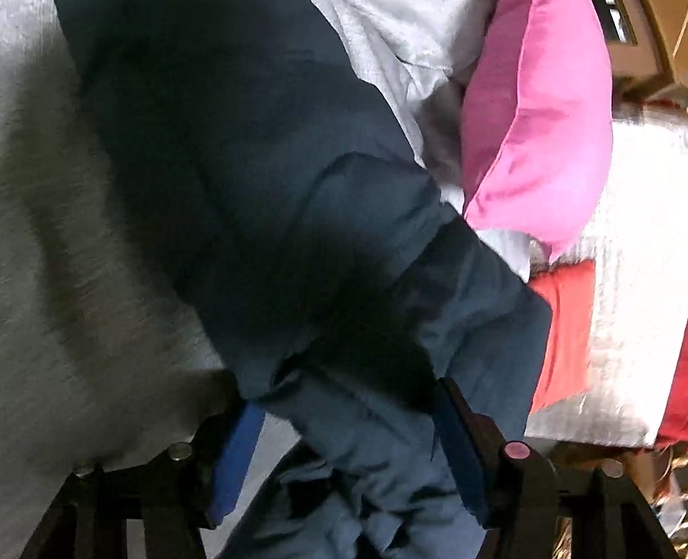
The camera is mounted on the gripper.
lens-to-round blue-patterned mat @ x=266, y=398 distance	not visible
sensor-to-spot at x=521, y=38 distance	213 millimeters
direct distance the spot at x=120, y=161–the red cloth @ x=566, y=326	922 millimeters
